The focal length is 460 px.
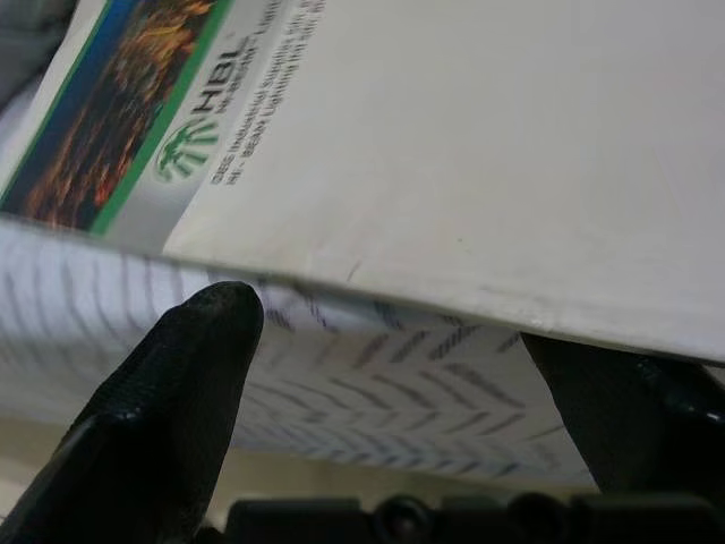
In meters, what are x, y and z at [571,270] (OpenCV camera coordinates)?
(0.034, 0.000, 0.075)

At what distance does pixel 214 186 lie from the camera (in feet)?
0.452

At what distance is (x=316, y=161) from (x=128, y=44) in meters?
0.140

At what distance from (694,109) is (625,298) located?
1.46 inches

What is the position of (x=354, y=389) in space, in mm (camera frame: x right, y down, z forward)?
(-3, 42, 163)

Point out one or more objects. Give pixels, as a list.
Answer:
- chevron sheet (374, 374)

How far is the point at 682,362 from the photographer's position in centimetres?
6.5

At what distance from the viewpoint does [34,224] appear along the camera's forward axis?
180 mm

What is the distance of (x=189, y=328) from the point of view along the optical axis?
7.5cm

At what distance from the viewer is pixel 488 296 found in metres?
0.079

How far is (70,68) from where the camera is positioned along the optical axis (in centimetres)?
21.4

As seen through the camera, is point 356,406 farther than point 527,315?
Yes

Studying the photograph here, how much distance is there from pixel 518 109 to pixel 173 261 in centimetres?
10.1

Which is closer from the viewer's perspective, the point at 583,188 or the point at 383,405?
the point at 583,188

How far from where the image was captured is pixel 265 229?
0.388 ft

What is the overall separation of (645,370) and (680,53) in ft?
0.193

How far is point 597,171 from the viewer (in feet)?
0.262

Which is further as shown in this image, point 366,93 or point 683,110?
point 366,93
